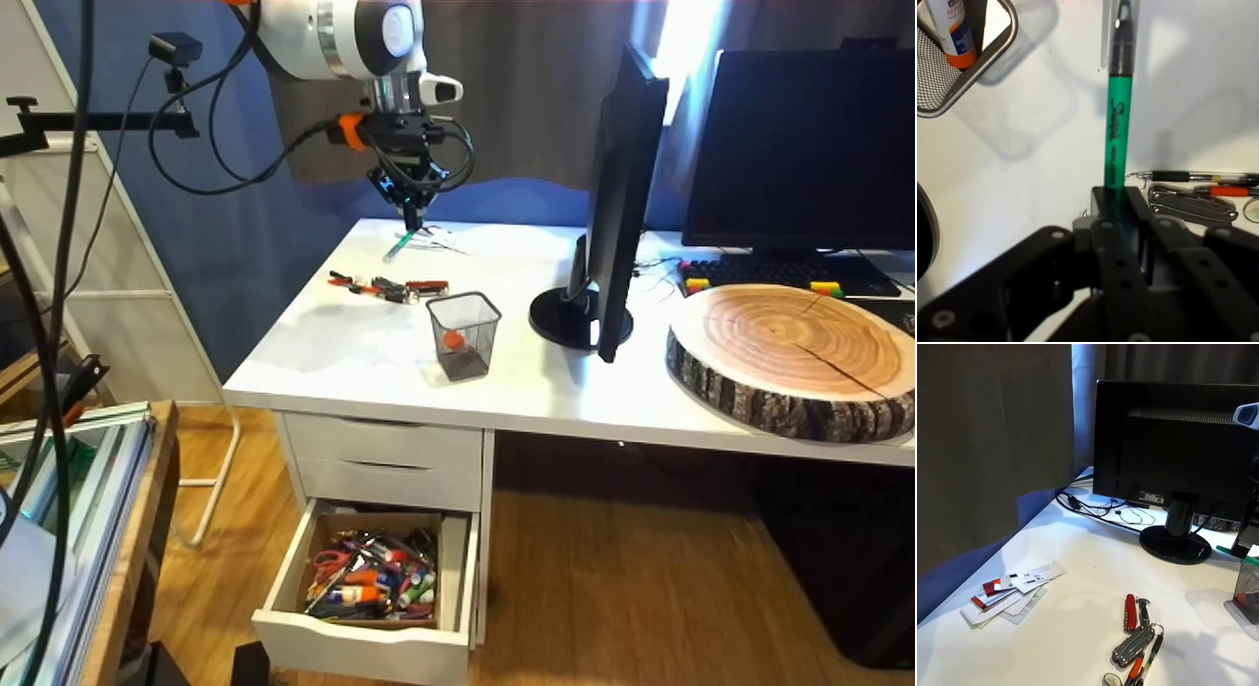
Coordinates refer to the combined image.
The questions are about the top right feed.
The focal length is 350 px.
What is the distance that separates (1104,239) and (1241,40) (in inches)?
11.26

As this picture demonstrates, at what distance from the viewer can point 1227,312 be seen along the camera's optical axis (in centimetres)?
8.0

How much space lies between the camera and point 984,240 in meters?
0.406

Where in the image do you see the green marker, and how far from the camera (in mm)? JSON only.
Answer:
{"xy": [1118, 123], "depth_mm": 157}

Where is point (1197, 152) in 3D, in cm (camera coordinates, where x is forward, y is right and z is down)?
(37.6, 11.3, -1.9)

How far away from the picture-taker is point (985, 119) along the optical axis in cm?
34.4

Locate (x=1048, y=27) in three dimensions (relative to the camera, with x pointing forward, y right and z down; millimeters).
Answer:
(313, -36, -129)

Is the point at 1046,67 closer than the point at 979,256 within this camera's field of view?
Yes

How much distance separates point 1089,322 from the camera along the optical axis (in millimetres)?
85

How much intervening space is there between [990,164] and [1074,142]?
0.303 ft

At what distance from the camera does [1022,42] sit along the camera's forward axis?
316mm

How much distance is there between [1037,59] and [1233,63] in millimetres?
182

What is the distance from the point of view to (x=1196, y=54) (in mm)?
333

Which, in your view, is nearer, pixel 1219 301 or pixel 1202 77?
pixel 1219 301

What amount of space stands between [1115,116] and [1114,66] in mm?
21

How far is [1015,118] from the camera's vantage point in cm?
34.6

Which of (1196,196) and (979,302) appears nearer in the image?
(979,302)

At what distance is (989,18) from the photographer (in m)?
0.306
